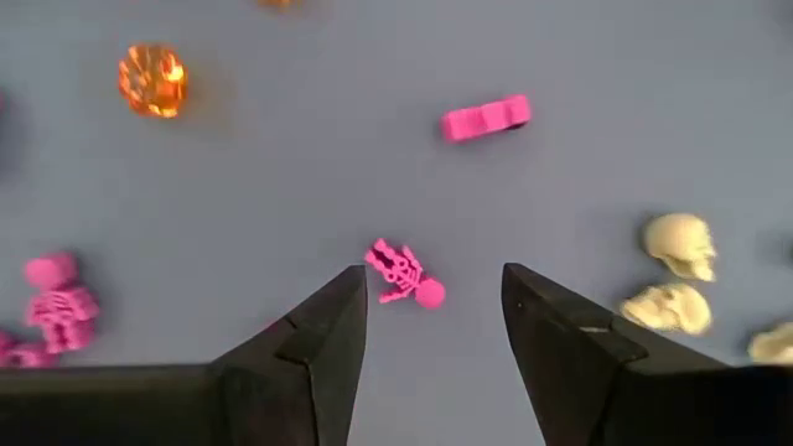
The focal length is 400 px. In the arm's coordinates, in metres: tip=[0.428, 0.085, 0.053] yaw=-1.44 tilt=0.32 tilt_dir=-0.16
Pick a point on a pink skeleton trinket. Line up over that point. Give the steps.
Pink skeleton trinket: at (62, 309)
Where the gripper would land: (411, 264)
Gap right in the picture ≈ -0.121 m
Gap up in the picture ≈ -0.013 m
Picture right, in the arm's axes = (cos(yaw), sin(yaw)) = (cos(-1.44), sin(-1.44)) = (0.130, -0.991)
Picture up, in the arm's axes = (-sin(yaw), cos(yaw)) = (0.991, 0.130)
Move = gap right × picture right + gap up × picture up = -0.121 × (0.130, -0.991) + (-0.013) × (0.991, 0.130) = (-0.029, 0.118) m
Target = tip + move = (0.428, 0.085) + (-0.029, 0.118) = (0.399, 0.203) m
Distance to move = √((-0.029)² + 0.118²) = 0.122 m
Lined up to begin with (within 0.02 m)? 0.122 ≥ 0.02, so no
